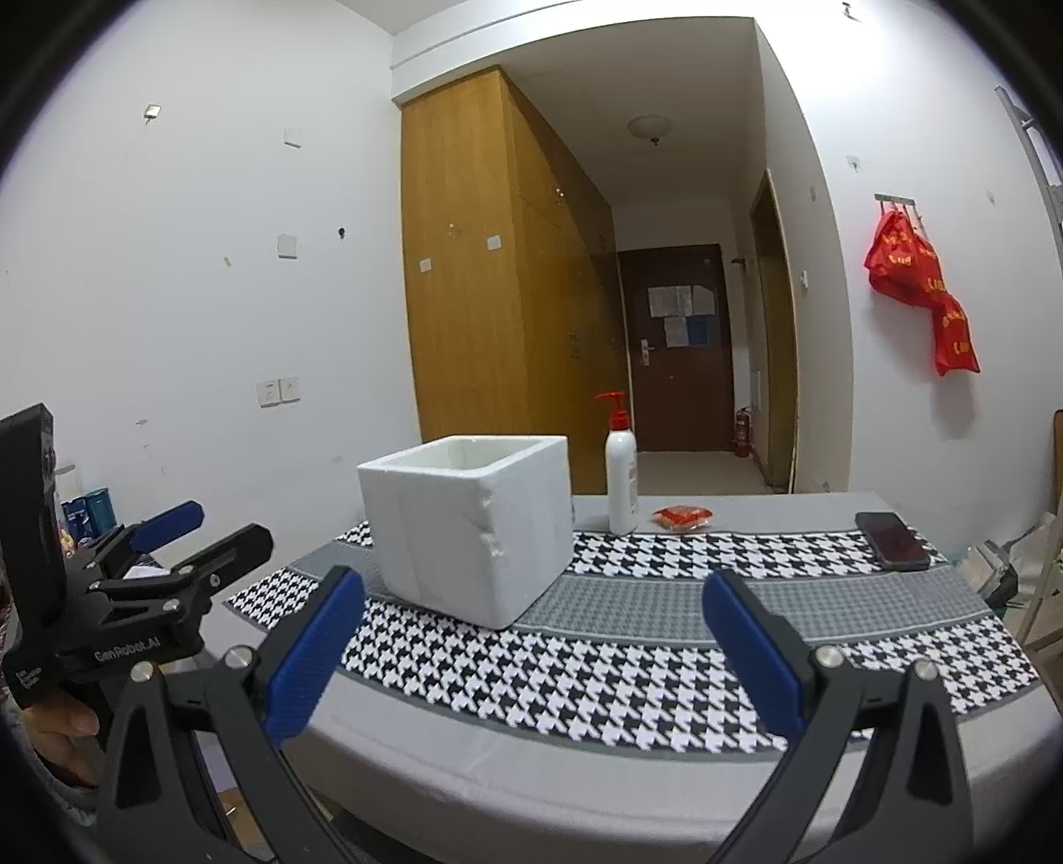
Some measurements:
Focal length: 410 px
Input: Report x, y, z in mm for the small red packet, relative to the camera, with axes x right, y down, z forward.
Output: 210, 92, 544
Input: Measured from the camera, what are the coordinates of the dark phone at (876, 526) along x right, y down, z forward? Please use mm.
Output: 473, 102, 404
